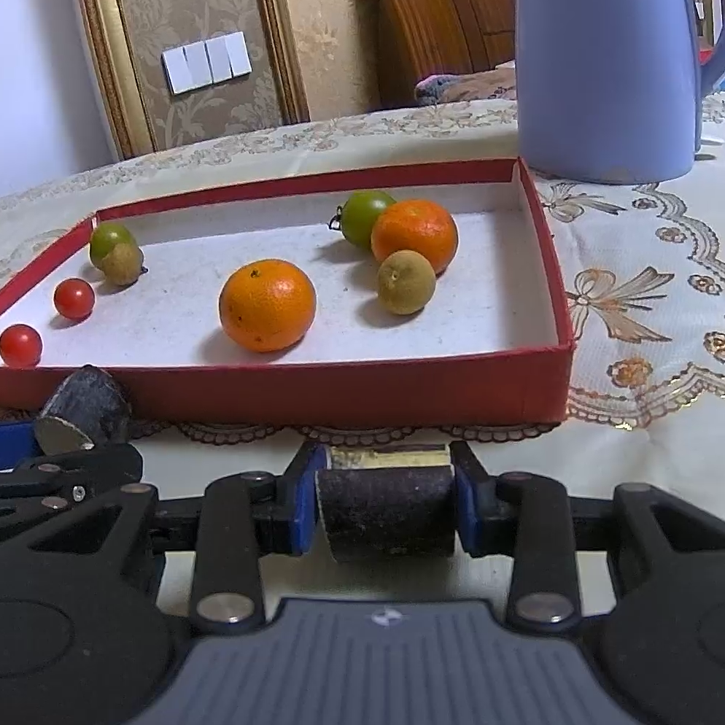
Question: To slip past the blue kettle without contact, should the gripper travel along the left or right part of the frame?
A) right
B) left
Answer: B

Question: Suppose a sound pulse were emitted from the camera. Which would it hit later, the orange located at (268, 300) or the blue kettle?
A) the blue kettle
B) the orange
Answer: A

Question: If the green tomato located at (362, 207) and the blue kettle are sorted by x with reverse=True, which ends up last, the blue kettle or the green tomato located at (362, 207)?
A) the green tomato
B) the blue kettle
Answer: A

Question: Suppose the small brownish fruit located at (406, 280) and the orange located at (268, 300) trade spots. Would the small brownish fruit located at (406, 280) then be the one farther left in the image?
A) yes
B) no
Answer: A

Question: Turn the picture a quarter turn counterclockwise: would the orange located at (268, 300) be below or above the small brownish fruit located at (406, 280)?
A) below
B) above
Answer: A

